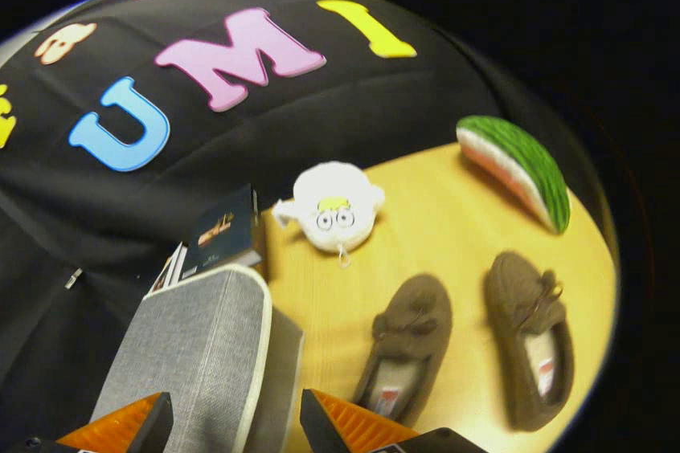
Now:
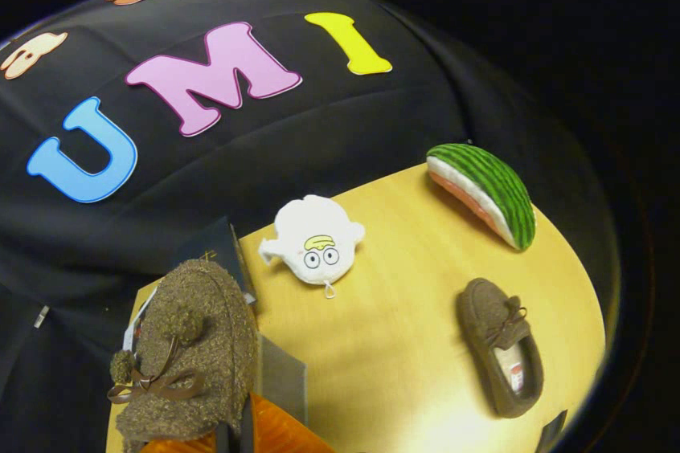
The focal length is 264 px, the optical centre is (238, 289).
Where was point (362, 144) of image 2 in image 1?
[395, 122]
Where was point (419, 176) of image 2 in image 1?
[452, 154]
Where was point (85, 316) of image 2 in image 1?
[114, 280]
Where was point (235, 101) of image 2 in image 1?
[261, 79]
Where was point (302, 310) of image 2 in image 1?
[315, 280]
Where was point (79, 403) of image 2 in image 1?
[94, 365]
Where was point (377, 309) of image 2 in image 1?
[392, 282]
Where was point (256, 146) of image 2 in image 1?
[286, 119]
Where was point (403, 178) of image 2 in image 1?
[433, 155]
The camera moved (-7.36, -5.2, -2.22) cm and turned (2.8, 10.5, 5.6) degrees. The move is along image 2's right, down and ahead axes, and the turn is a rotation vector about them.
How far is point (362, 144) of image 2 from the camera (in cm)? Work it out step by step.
In image 1: (395, 122)
Lens distortion: too large to triangulate
Depth ≈ 57.7 cm
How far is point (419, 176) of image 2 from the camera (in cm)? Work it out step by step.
In image 1: (452, 154)
Lens distortion: too large to triangulate
Depth ≈ 48.6 cm
